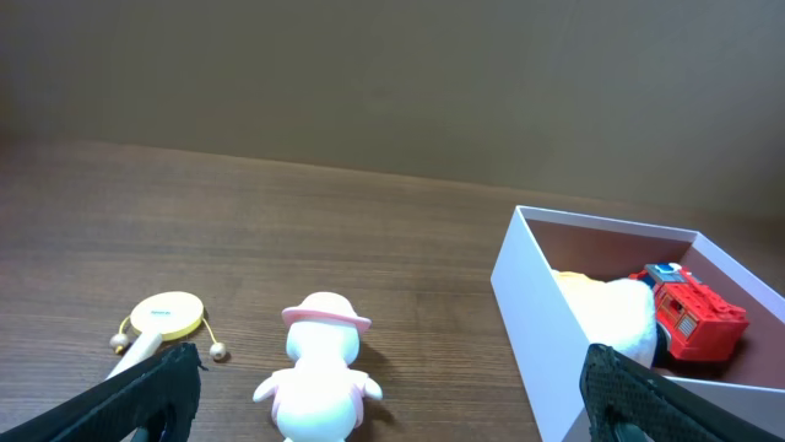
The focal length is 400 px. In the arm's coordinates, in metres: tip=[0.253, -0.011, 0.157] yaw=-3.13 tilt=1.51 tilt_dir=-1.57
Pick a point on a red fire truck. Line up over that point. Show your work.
Red fire truck: at (704, 323)
Where the gripper would land: below the picture
Gap right in the picture ≈ 0.264 m
Gap up in the picture ≈ 0.162 m
Picture right, in the arm's axes = (cos(yaw), sin(yaw)) = (cos(-3.13), sin(-3.13)) = (-1.000, -0.012)
Picture up, in the arm's axes = (-sin(yaw), cos(yaw)) = (0.012, -1.000)
Move = gap right × picture right + gap up × picture up = 0.264 × (-1.000, -0.012) + 0.162 × (0.012, -1.000) = (-0.262, -0.165) m
Goal = tip + move = (0.253, -0.011) + (-0.262, -0.165) = (-0.009, -0.176) m
Distance to move = √((-0.262)² + (-0.165)²) = 0.310 m
Lined up already (within 0.02 m)? 0.310 ≥ 0.02, so no
